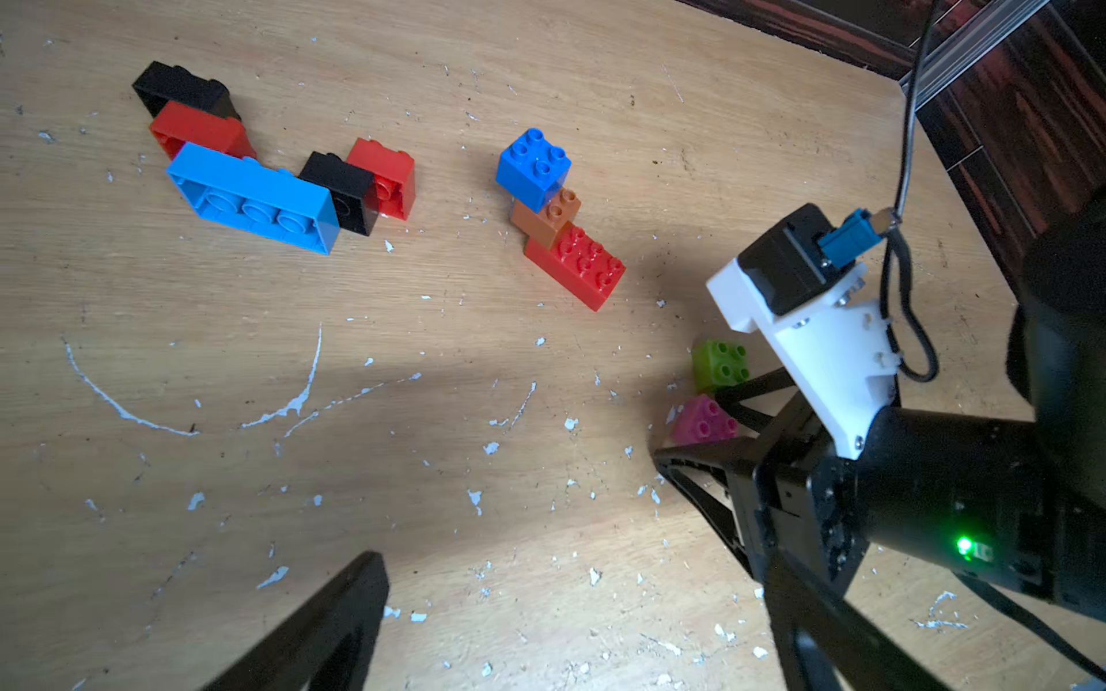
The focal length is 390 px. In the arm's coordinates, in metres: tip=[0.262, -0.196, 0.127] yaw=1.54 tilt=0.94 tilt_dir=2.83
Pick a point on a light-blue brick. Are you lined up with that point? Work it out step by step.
Light-blue brick: pixel (254, 200)
Spot straight below the gripper: (481, 550)
Gap right in the image ≈ -0.129 m
Gap up in the image ≈ 0.147 m
Image right, in the arm's axes = (cos(yaw), sin(yaw)) = (cos(1.54), sin(1.54)) = (0.031, 1.000)
Image up, in the arm's axes = (-sin(yaw), cos(yaw)) = (-1.000, 0.031)
Move = gap right * image right + gap up * image up = -0.129 * (0.031, 1.000) + 0.147 * (-1.000, 0.031) = (-0.151, -0.124) m
Target = tip + move = (0.262, -0.196) + (-0.151, -0.124) = (0.111, -0.320) m
Distance to move = sqrt((-0.151)^2 + (-0.124)^2) = 0.195 m
Lined up (within 0.02 m)? 0.195 >= 0.02, so no
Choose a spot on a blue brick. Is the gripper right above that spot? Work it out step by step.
Blue brick: pixel (532, 164)
Spot straight below the gripper: (481, 550)
Gap right in the image ≈ 0.002 m
Gap up in the image ≈ 0.187 m
Image right, in the arm's axes = (cos(yaw), sin(yaw)) = (cos(1.54), sin(1.54)) = (0.031, 1.000)
Image up, in the arm's axes = (-sin(yaw), cos(yaw)) = (-1.000, 0.031)
Move = gap right * image right + gap up * image up = 0.002 * (0.031, 1.000) + 0.187 * (-1.000, 0.031) = (-0.187, 0.008) m
Target = tip + move = (0.262, -0.196) + (-0.187, 0.008) = (0.075, -0.188) m
Distance to move = sqrt((-0.187)^2 + 0.008^2) = 0.187 m
Lined up (within 0.02 m)? 0.187 >= 0.02, so no
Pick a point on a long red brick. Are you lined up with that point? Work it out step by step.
Long red brick: pixel (575, 266)
Spot straight below the gripper: (481, 550)
Gap right in the image ≈ 0.044 m
Gap up in the image ≈ 0.158 m
Image right, in the arm's axes = (cos(yaw), sin(yaw)) = (cos(1.54), sin(1.54)) = (0.031, 1.000)
Image up, in the arm's axes = (-sin(yaw), cos(yaw)) = (-1.000, 0.031)
Move = gap right * image right + gap up * image up = 0.044 * (0.031, 1.000) + 0.158 * (-1.000, 0.031) = (-0.157, 0.049) m
Target = tip + move = (0.262, -0.196) + (-0.157, 0.049) = (0.105, -0.147) m
Distance to move = sqrt((-0.157)^2 + 0.049^2) = 0.164 m
Lined up (within 0.02 m)? 0.164 >= 0.02, so no
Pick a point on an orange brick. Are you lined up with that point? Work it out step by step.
Orange brick: pixel (547, 215)
Spot straight below the gripper: (481, 550)
Gap right in the image ≈ 0.018 m
Gap up in the image ≈ 0.173 m
Image right, in the arm's axes = (cos(yaw), sin(yaw)) = (cos(1.54), sin(1.54)) = (0.031, 1.000)
Image up, in the arm's axes = (-sin(yaw), cos(yaw)) = (-1.000, 0.031)
Move = gap right * image right + gap up * image up = 0.018 * (0.031, 1.000) + 0.173 * (-1.000, 0.031) = (-0.172, 0.023) m
Target = tip + move = (0.262, -0.196) + (-0.172, 0.023) = (0.090, -0.173) m
Distance to move = sqrt((-0.172)^2 + 0.023^2) = 0.174 m
Lined up (within 0.02 m)? 0.174 >= 0.02, so no
